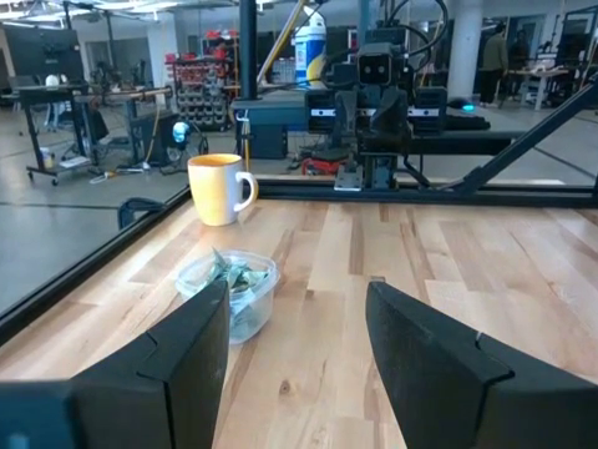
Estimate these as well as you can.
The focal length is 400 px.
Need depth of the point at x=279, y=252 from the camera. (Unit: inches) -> About 17.2 inches.
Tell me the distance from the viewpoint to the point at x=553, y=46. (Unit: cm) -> That's 344.9 centimetres.
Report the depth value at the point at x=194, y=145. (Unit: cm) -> 345.4 centimetres, roughly.
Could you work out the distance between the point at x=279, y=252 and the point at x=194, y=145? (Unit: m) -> Estimated: 3.227 metres.
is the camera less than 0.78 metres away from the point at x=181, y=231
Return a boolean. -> True
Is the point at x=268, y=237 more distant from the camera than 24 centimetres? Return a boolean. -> True
